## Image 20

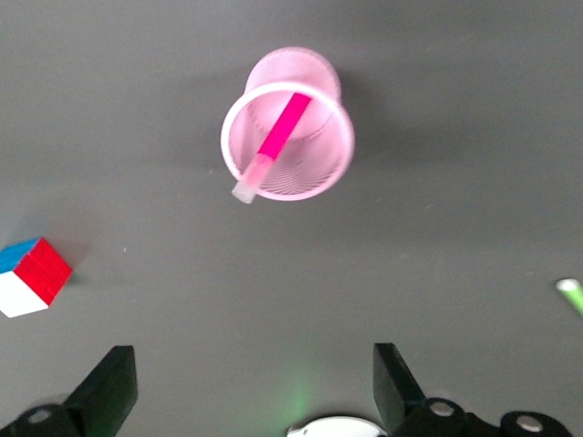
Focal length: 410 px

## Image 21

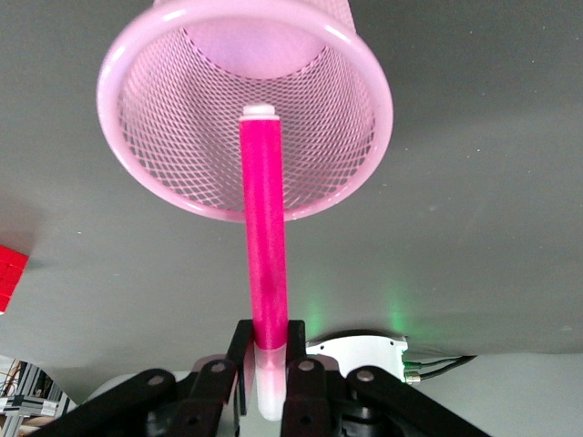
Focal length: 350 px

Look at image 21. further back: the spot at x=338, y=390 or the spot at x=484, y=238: the spot at x=484, y=238
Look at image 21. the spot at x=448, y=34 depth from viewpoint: 0.184m
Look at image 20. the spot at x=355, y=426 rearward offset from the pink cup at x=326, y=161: 0.337m
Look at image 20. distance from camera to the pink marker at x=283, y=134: 0.304m
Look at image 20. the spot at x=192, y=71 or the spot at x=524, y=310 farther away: the spot at x=524, y=310
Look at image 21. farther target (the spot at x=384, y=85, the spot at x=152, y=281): the spot at x=152, y=281
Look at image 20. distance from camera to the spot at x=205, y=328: 0.553m
